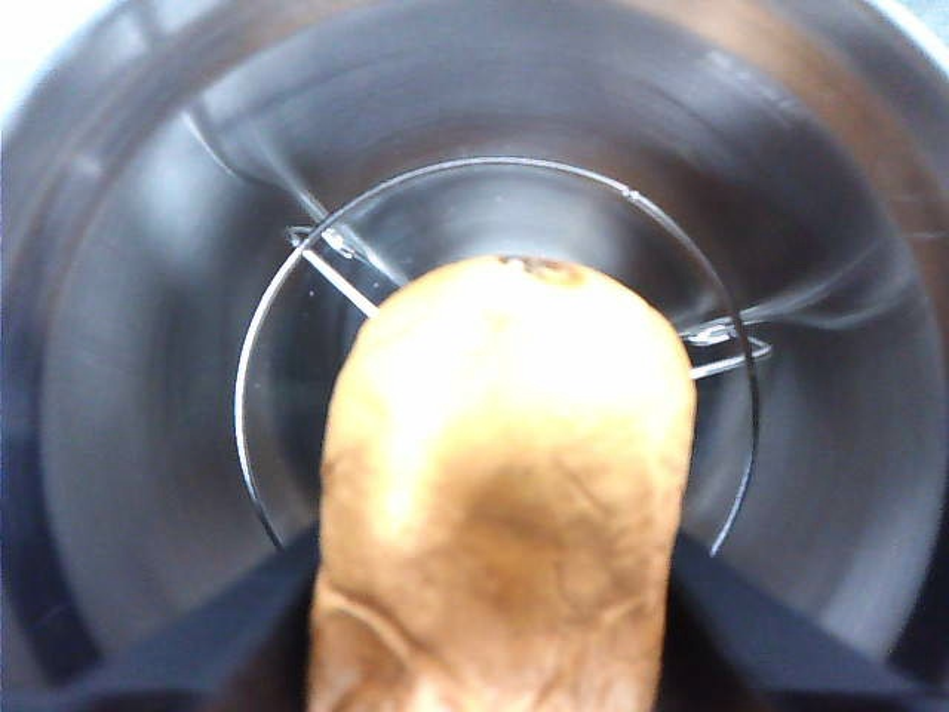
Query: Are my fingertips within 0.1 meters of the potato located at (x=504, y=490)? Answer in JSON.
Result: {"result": true}
